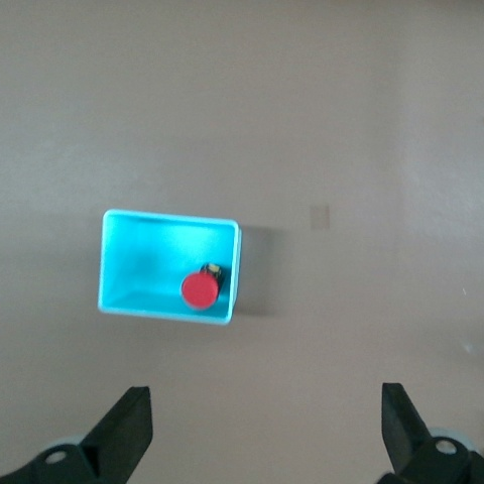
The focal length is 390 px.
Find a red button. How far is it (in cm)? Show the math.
Location: (200, 287)
Edges: (200, 272), (200, 309)
Apparent size = 309 - 272 = 37 px
Actual size ≈ 3.8 cm
Depth = focal length * actual size / apparent size = 390 * 3.8 / 37 = 40.1 cm
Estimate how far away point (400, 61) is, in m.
0.460
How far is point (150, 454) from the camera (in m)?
0.497
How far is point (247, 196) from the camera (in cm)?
47.4
